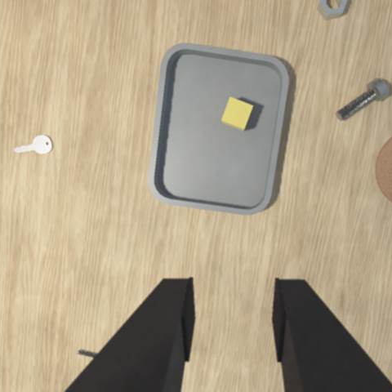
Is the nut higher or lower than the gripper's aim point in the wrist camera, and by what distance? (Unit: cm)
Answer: I'd say 9.1 centimeters up.
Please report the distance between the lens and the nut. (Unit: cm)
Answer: Roughly 33.3 centimeters.
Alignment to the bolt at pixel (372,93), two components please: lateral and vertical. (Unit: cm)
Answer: Shift it 14.3 centimeters right and 1.5 centimeters up.
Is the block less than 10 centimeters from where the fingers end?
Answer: no
